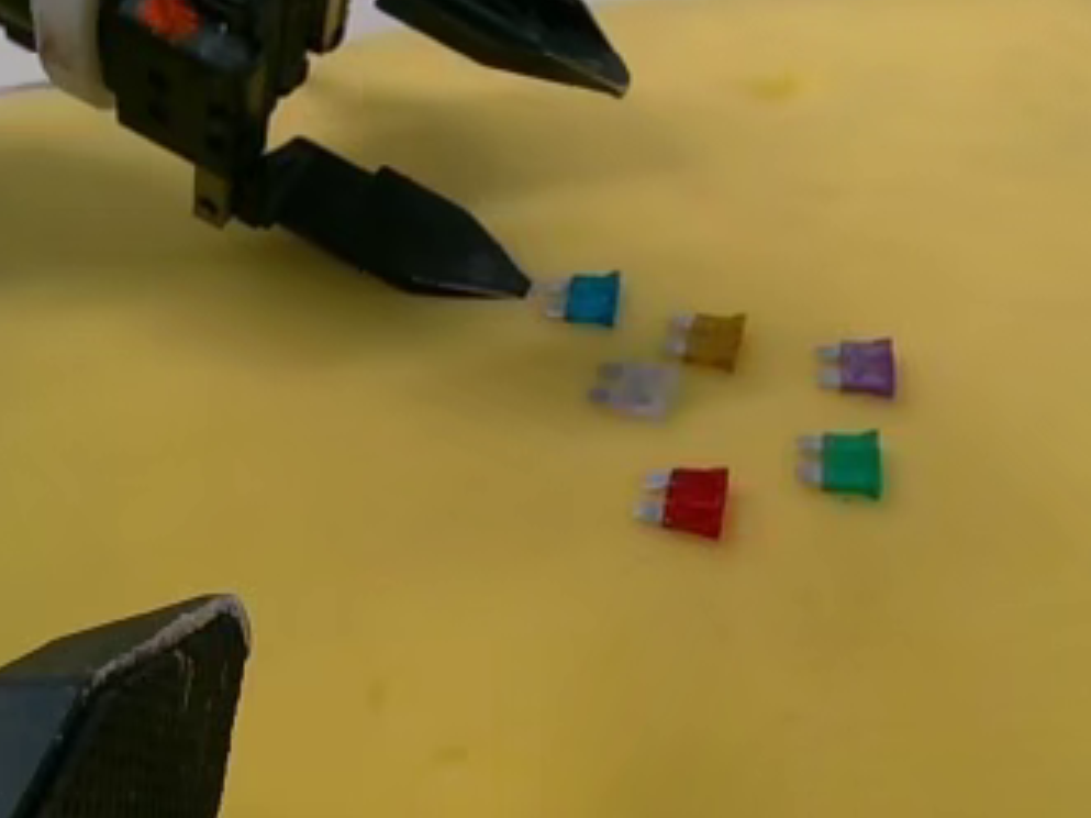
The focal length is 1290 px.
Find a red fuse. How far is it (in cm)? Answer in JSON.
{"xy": [687, 496], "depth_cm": 28.1}
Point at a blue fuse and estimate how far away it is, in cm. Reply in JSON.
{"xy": [585, 298], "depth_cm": 32.7}
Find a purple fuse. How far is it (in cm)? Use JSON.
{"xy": [855, 364], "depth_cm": 31.6}
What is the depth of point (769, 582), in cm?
26.6
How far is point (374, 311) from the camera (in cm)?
32.0
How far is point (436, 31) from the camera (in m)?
0.27
